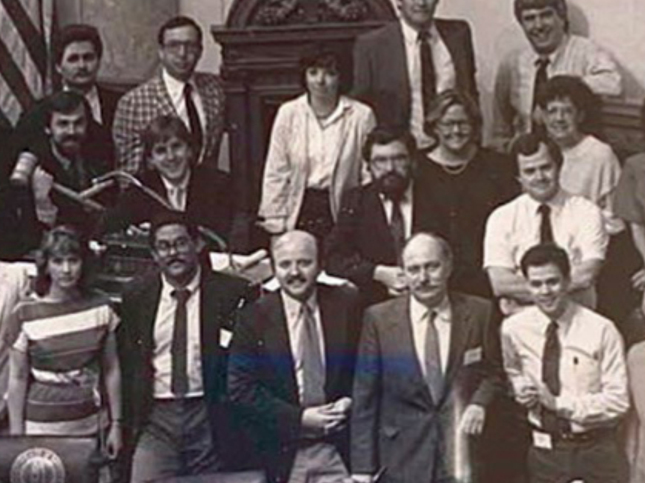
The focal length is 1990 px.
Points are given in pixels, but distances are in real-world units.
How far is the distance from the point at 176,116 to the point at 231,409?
897mm

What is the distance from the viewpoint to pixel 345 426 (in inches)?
229

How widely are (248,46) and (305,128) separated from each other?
0.99 ft

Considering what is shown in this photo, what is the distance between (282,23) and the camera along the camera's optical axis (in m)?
5.80

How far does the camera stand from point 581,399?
550 centimetres

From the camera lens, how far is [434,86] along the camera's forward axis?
220 inches

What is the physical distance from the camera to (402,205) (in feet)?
18.6

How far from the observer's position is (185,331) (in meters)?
6.03

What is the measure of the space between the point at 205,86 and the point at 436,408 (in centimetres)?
117

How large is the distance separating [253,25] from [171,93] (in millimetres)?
324

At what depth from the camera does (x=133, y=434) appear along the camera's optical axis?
242 inches

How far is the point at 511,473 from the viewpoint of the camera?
560cm

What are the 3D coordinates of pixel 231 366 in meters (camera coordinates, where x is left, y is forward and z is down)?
(0.27, 5.99, 0.38)

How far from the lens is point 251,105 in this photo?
5851 millimetres

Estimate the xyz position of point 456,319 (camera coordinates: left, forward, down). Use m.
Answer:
(-0.38, 5.61, 0.22)

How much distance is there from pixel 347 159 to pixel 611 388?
1011 mm

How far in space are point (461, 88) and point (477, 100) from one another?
0.06 meters

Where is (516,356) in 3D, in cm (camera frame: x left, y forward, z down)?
(-54, 557, 32)
